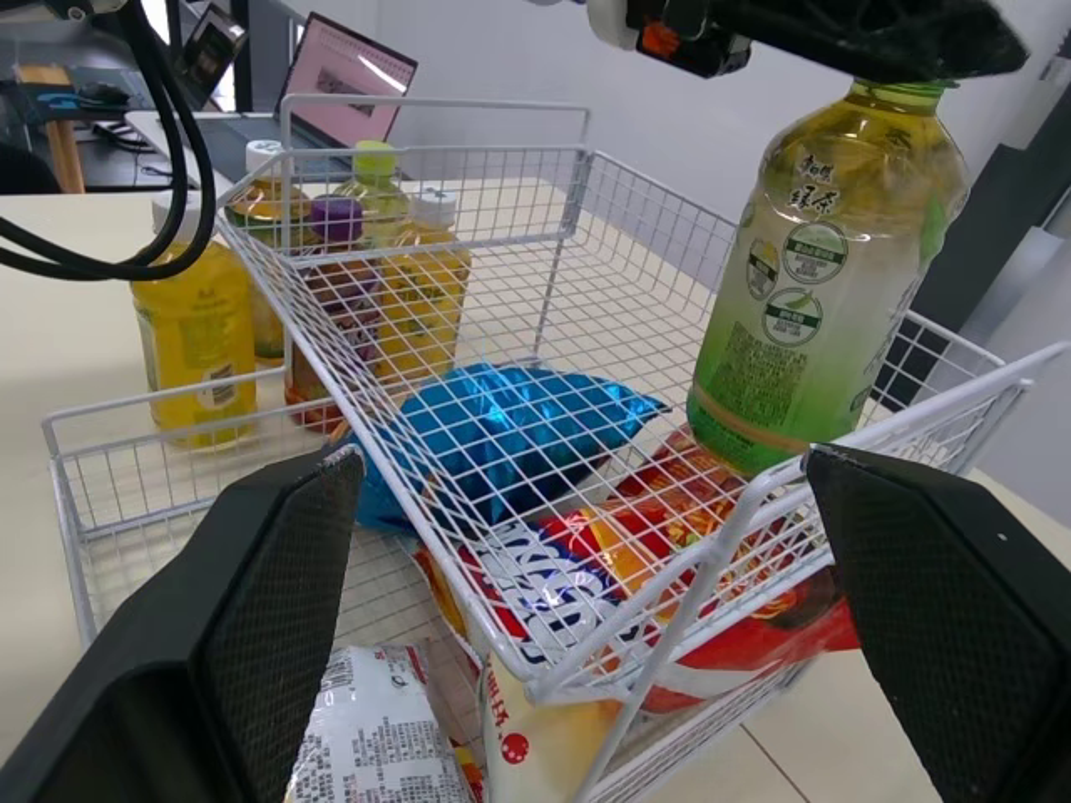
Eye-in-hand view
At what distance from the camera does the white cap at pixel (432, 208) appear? 39.2 cm.
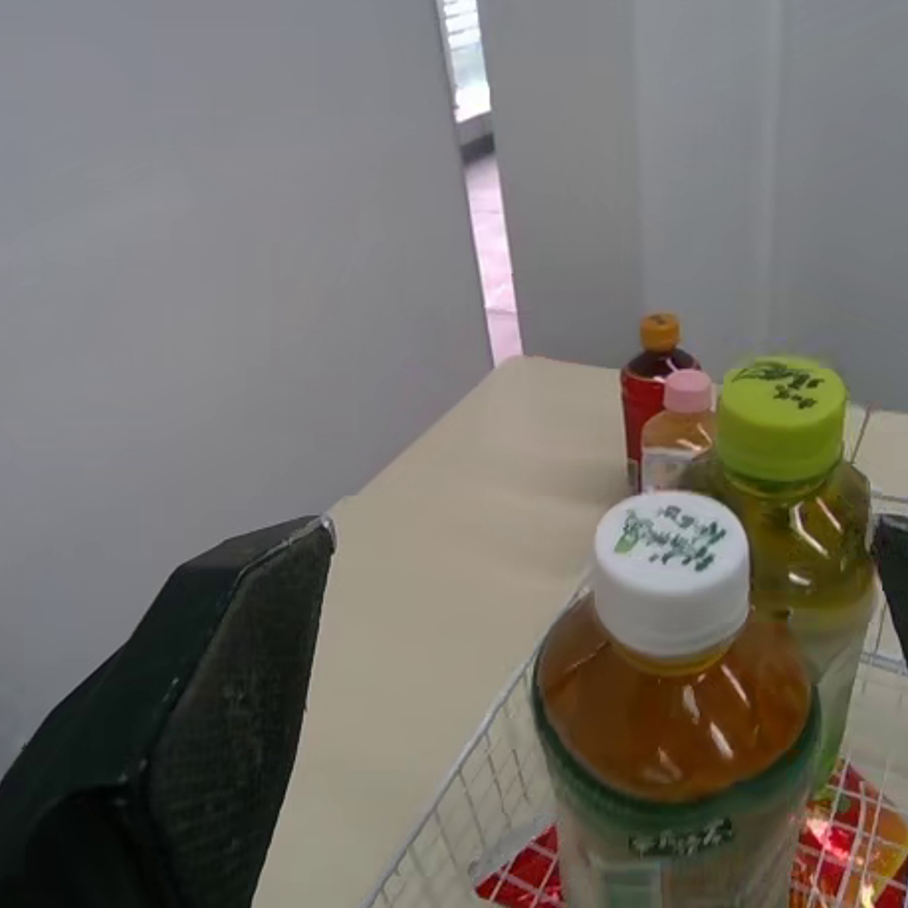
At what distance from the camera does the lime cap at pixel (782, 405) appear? 18.7 cm.
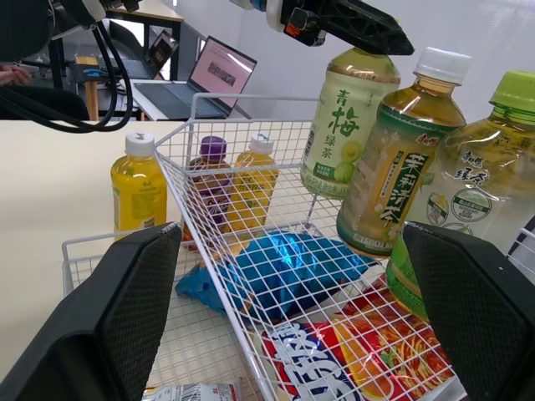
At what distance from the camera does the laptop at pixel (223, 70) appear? 117.5 cm.
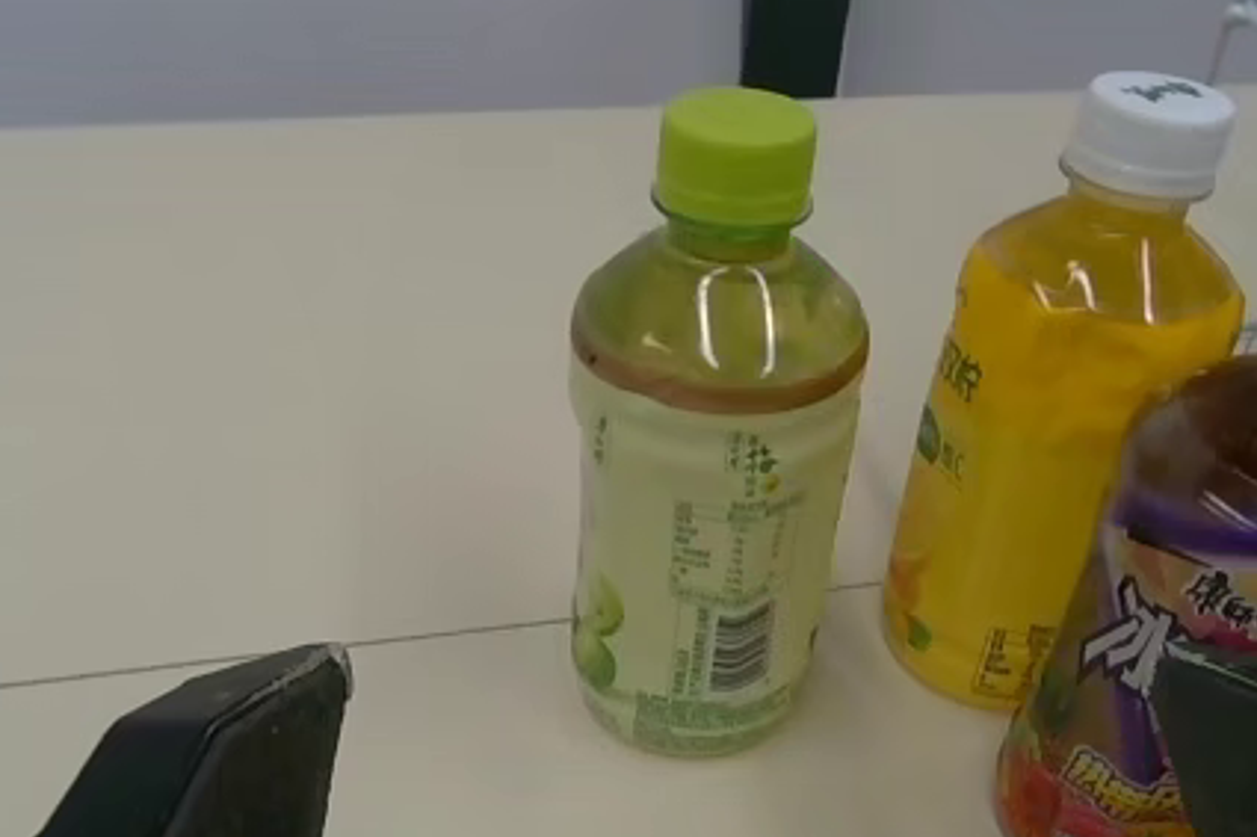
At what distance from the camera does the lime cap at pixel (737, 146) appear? 20.7 cm.
